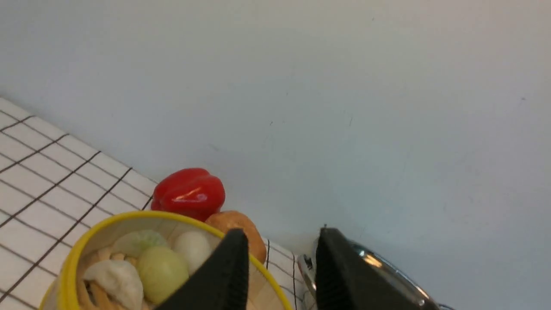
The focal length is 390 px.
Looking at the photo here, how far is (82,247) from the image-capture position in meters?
0.30

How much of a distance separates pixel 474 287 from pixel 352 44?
488 millimetres

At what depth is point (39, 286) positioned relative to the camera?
32.4cm

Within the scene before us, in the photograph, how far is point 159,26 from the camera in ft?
1.65

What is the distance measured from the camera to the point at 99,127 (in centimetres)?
54.2

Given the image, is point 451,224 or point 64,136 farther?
point 451,224

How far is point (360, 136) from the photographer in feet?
1.88

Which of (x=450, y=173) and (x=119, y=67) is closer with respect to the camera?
(x=119, y=67)

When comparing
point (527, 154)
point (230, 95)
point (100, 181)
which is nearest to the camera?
point (100, 181)

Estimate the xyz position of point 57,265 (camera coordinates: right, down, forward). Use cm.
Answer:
(-19.8, 9.5, 35.2)

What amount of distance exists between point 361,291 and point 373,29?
0.49 metres

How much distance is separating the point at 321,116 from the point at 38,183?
14.17 inches

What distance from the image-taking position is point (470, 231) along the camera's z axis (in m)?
0.65

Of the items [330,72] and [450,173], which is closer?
[330,72]

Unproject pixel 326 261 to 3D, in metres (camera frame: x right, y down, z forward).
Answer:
(0.013, 0.028, 0.105)

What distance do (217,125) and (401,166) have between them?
0.937 ft

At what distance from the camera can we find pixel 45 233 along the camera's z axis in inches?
14.69

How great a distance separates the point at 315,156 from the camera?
22.81 inches

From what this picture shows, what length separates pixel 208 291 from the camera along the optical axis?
80mm

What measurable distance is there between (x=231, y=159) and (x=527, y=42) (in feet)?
1.43

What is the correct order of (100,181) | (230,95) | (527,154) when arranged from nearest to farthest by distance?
(100,181)
(230,95)
(527,154)

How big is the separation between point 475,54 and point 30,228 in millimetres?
566

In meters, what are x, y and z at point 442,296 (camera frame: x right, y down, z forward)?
(0.296, 0.244, 0.698)
